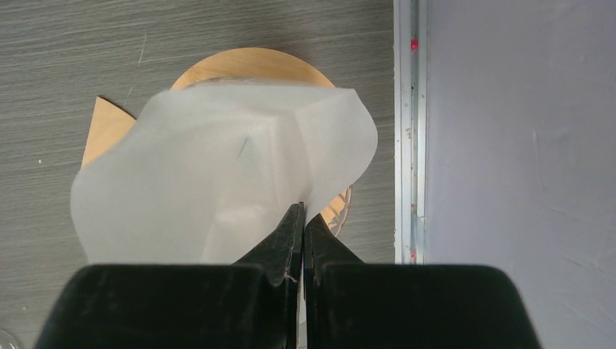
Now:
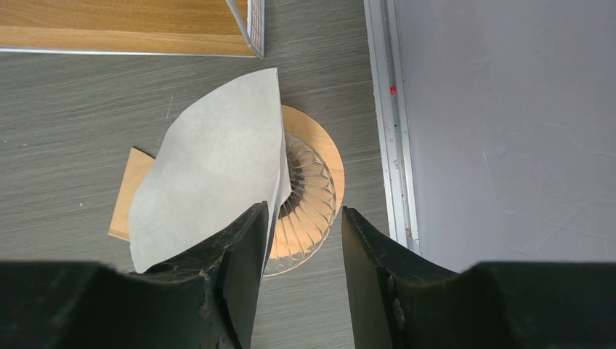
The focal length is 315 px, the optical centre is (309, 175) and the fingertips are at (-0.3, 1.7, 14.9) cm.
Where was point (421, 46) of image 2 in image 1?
out of view
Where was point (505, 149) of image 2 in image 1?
[568, 131]
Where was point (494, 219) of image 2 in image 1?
[533, 214]
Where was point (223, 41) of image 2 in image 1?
out of view
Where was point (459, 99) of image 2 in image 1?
[506, 60]
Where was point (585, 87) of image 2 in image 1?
out of view
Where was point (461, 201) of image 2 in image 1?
[487, 185]
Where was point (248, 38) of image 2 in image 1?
out of view
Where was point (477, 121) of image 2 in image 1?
[530, 91]
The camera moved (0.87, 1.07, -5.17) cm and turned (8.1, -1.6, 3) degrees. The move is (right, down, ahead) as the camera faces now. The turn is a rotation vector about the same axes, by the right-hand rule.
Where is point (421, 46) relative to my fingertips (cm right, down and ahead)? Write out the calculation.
Match in image 1: out of view, so can't triangulate
Depth ≈ 31.9 cm
Right of the camera = (x - centre x) × depth / focal length = (421 - 309) × 31.9 / 315 = 11.3 cm
Down from the camera = (y - centre y) × depth / focal length = (46 - 175) × 31.9 / 315 = -13.1 cm
From the fingertips = (right, down, depth) - fingertips = (11.3, -13.1, 31.9) - (-0.3, 1.7, 14.9) = (11.6, -14.8, 17.0) cm
Would the fingertips close on that exact spot? no
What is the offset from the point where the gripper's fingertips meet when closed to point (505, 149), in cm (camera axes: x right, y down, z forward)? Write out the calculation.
Match in image 1: (568, 131)
Lens distortion: small
With the camera's turn undone = (568, 131) rotated by (-8.1, 1.6, -3) degrees = (578, 161)
Parallax in x = 578 - 505 = 73 px
Pixels from centre = 578 - 309 = 269 px
Depth = (focal length × move right - pixels from centre × move ahead) / parallax = (315 × 0.87 - 269 × (-5.17)) / 73 = (274.05 - (-1390.73)) / 73 = 1664.78 / 73 = 22.8 cm
Right of the camera = (x - centre x) × depth / focal length = (505 - 309) × 22.8 / 315 = 14.2 cm
Down from the camera = (y - centre y) × depth / focal length = (149 - 175) × 22.8 / 315 = -1.9 cm
From the fingertips = (right, down, depth) - fingertips = (14.2, -1.9, 22.8) - (-0.3, 1.7, 14.9) = (14.5, -3.6, 7.9) cm
Would the fingertips close on that exact spot? no
